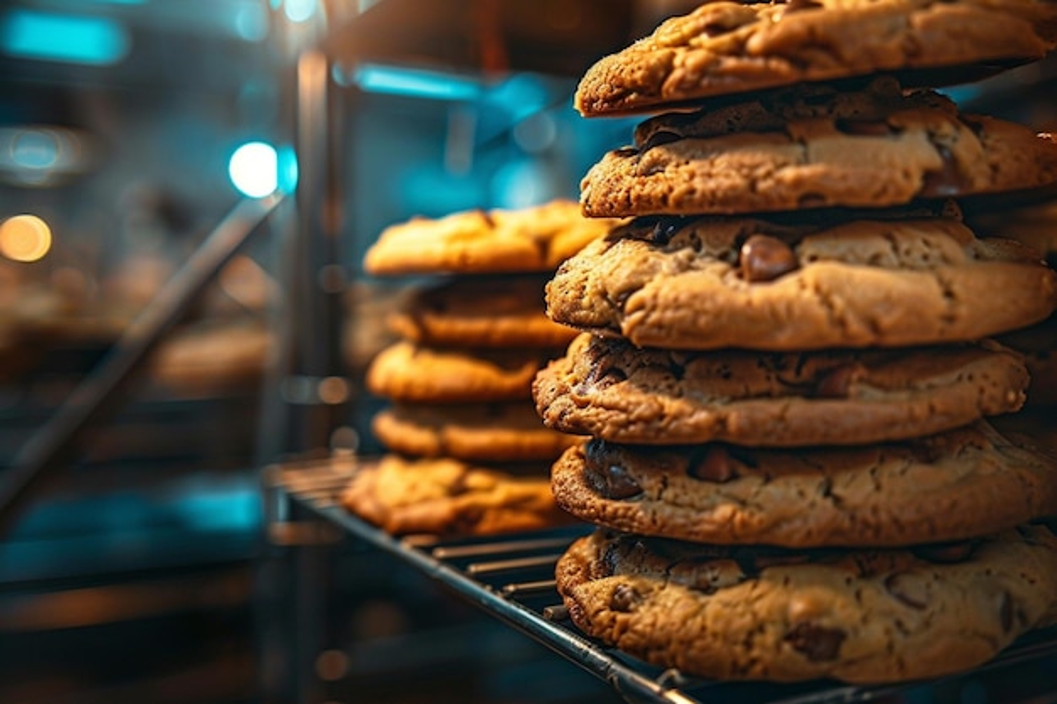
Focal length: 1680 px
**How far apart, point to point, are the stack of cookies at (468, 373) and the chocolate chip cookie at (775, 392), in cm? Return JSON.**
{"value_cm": 14.2}

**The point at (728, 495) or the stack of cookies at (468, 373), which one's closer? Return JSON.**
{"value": "point at (728, 495)"}

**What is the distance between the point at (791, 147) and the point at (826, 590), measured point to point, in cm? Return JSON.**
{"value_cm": 8.2}

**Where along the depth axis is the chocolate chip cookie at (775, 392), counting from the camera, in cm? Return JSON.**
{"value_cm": 31.5}

